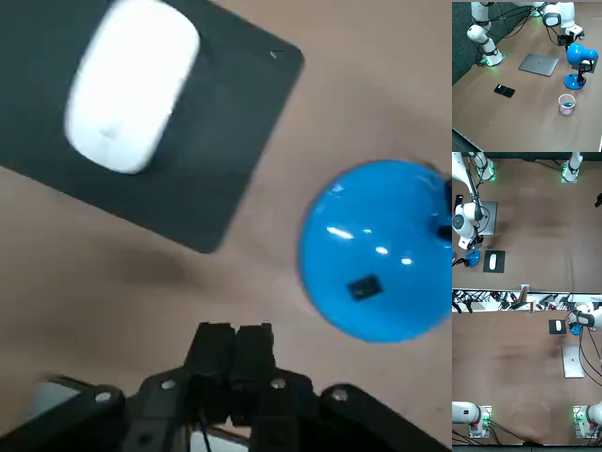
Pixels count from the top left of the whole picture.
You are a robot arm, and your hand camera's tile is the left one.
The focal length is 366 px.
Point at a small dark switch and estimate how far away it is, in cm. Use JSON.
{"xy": [362, 287], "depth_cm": 24.4}
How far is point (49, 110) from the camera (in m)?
0.243
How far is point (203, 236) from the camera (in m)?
0.262
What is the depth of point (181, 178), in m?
0.256
